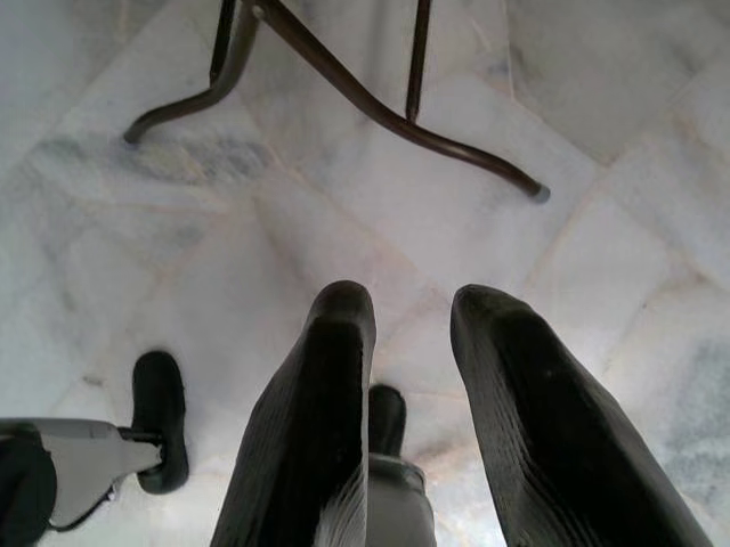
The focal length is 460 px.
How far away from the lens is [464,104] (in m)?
0.711

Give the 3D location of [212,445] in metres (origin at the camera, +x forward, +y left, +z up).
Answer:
(0.659, 0.219, -0.254)

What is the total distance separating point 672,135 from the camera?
690 mm

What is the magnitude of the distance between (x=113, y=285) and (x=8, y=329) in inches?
7.04

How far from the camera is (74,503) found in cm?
42.0

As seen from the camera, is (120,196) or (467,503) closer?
(467,503)

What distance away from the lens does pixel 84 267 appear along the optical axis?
71.6cm

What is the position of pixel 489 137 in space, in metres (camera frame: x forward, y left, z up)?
(0.701, -0.189, 0.198)

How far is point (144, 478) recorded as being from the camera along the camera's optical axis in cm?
62.9

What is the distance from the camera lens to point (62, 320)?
0.706 metres

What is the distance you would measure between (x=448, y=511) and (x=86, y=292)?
0.624 m

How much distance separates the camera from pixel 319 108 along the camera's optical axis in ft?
2.375

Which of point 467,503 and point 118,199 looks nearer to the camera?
point 467,503

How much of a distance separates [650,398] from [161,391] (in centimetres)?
68.7

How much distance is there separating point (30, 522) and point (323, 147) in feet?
1.835

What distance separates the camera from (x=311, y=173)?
710mm

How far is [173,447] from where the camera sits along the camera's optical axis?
643 mm

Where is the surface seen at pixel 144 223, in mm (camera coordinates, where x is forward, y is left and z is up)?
(719, 346, 68)

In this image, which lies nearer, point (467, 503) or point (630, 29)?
point (467, 503)

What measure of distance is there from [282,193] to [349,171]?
10.9 cm

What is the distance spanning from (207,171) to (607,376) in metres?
0.666
